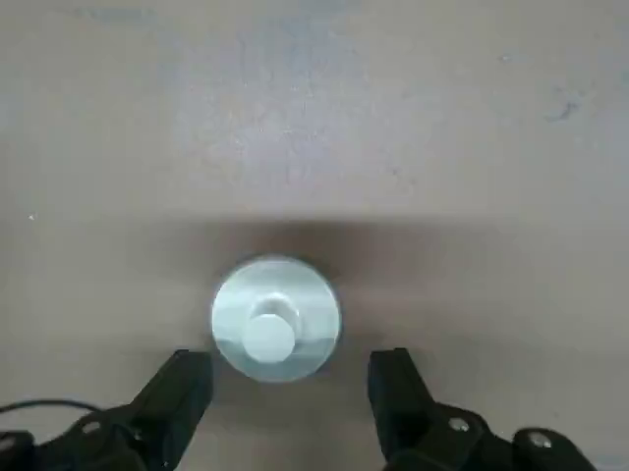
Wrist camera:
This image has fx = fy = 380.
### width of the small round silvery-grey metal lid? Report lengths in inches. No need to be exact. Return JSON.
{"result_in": 2}

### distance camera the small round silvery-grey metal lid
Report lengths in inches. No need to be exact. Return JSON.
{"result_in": 7}

